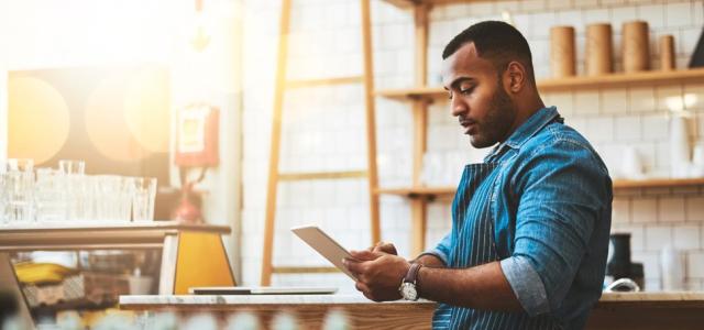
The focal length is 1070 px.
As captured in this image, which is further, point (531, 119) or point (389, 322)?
point (389, 322)

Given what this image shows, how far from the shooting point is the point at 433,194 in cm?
566

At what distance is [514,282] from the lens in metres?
1.94

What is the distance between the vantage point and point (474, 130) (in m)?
2.20

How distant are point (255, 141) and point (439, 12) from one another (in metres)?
1.30

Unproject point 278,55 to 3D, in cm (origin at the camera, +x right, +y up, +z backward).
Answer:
(-40, 60, -592)

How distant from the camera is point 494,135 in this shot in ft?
7.20

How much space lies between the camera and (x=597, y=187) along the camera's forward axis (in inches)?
79.3

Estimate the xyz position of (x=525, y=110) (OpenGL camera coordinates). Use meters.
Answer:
(0.36, 0.11, -2.20)

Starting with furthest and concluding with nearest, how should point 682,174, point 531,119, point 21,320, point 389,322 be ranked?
point 682,174 > point 21,320 > point 389,322 > point 531,119

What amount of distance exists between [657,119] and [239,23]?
2.44 meters

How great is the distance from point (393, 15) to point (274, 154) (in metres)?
1.01

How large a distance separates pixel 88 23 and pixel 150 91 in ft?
2.12

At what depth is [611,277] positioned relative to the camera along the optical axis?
477cm

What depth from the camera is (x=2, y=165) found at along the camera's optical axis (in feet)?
11.9

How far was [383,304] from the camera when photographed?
8.37 feet

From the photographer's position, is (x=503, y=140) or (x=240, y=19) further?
(x=240, y=19)

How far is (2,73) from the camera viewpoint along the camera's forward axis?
21.1 ft

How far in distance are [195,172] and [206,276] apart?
277 cm

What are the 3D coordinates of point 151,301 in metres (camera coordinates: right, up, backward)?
(-0.52, -0.35, -2.78)

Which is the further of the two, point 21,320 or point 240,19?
point 240,19

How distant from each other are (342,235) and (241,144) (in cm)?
84

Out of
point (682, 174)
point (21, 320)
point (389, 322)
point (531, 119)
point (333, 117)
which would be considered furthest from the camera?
point (333, 117)
